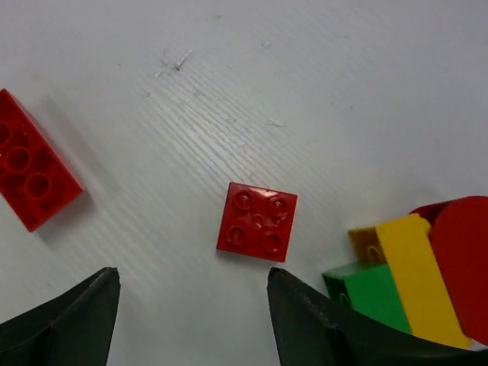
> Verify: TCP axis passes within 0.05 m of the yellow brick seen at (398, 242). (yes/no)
no
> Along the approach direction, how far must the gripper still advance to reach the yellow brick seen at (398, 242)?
about 1.1 cm
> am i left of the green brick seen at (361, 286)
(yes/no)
yes
